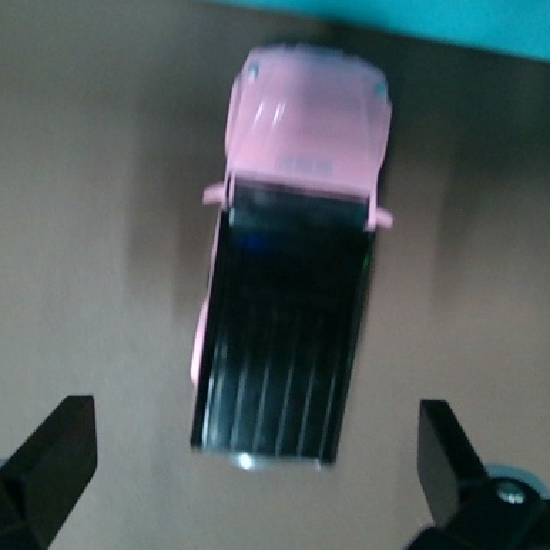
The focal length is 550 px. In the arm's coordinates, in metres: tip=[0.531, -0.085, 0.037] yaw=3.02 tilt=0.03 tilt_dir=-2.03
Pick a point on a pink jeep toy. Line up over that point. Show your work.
Pink jeep toy: at (309, 109)
Spot straight below the gripper: (264, 385)
Offset right in the image ≈ 0.016 m
Offset up in the image ≈ 0.090 m
Image right, in the arm's axes = (cos(yaw), sin(yaw)) = (cos(3.02), sin(3.02)) = (-0.993, 0.121)
Image up, in the arm's axes = (-sin(yaw), cos(yaw)) = (-0.121, -0.993)
Move = offset right × image right + offset up × image up = 0.016 × (-0.993, 0.121) + 0.090 × (-0.121, -0.993) = (-0.027, -0.087) m
Target = tip + move = (0.531, -0.085) + (-0.027, -0.087) = (0.504, -0.172) m
Length of the move = √((-0.027)² + (-0.087)²) = 0.091 m
Already lined up (within 0.02 m)? 0.091 ≥ 0.02, so no
